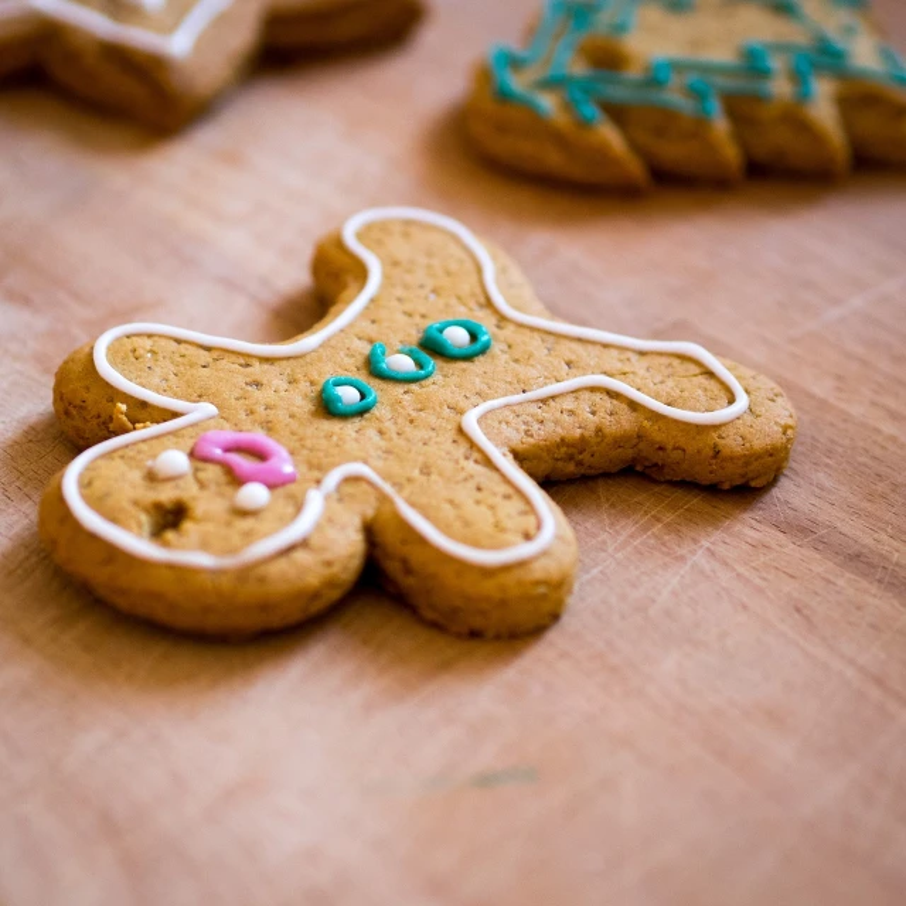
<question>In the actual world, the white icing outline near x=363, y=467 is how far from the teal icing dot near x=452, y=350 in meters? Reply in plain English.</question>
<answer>Looks like 0.023 meters.</answer>
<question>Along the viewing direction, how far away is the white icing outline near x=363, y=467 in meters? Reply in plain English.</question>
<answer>It's about 0.195 meters away.</answer>
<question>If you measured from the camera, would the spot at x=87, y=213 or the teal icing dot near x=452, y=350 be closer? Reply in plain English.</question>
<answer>The teal icing dot near x=452, y=350, it seems.</answer>
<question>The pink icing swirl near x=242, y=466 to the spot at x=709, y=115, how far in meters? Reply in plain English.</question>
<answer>roughly 0.104 meters</answer>
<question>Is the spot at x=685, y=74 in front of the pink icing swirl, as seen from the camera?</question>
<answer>Nope</answer>
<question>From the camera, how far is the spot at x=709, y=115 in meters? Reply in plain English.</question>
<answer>Roughly 0.255 meters.</answer>
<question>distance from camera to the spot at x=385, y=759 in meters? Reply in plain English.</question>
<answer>Roughly 0.181 meters from the viewpoint.</answer>
